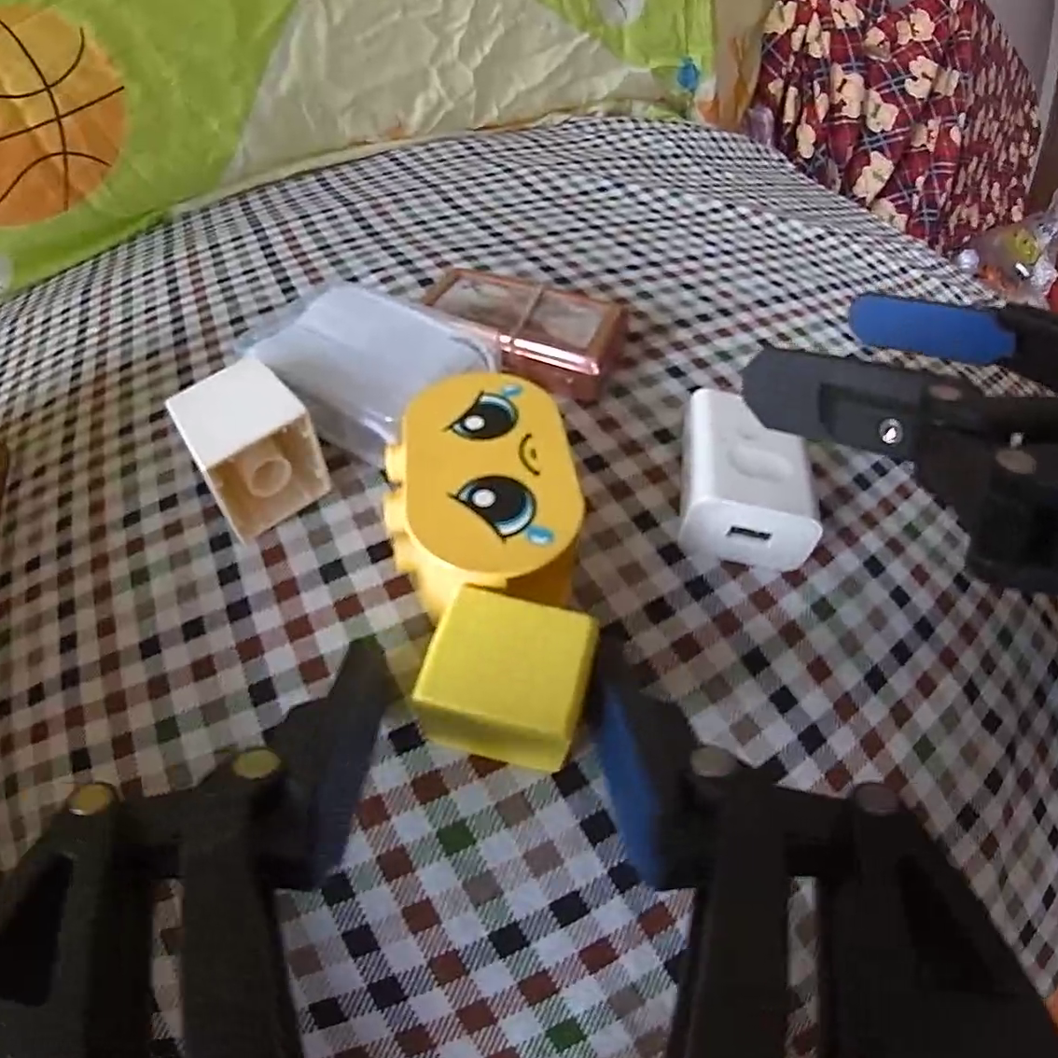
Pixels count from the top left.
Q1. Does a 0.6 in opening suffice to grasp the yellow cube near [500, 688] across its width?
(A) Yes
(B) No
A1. B

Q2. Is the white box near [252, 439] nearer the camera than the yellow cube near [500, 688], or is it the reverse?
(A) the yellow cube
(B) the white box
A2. A

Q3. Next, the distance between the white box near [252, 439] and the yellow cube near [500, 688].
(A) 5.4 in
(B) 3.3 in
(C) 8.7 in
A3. B

